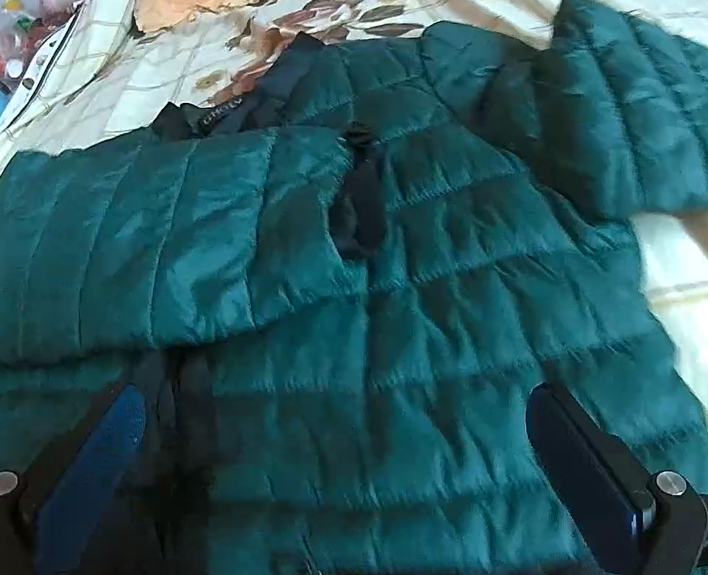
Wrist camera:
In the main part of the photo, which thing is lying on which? A green quilted jacket on a floral cloth
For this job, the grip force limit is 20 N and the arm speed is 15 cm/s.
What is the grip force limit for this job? The grip force limit is 20 N.
In this picture, how far from the camera is the dark green quilted jacket at x=399, y=323, in mm? No need to be exact. Format: JSON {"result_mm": 192}
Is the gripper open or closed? The gripper is open.
Depth estimate for the spot at pixel x=501, y=517, please. (in mm) No need to be exact. Format: JSON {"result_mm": 134}
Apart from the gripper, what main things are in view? Green quilted jacket, floral cloth
